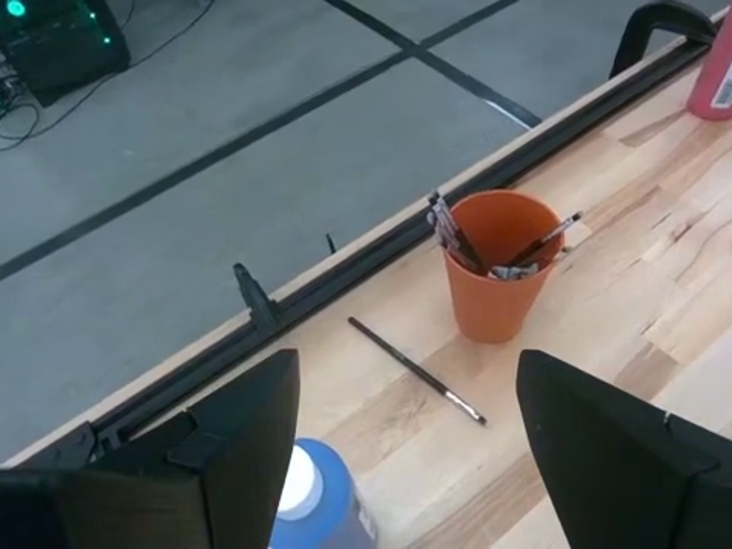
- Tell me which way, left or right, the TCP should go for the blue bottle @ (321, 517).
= left
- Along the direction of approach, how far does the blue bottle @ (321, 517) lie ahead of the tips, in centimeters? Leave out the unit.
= 6.9
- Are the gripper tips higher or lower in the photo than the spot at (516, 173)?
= lower
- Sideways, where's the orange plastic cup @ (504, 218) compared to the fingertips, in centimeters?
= right: 8.5
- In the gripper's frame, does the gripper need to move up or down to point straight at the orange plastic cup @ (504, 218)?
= down
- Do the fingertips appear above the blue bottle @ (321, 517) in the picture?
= yes
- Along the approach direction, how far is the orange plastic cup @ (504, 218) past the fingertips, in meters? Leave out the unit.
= 0.263
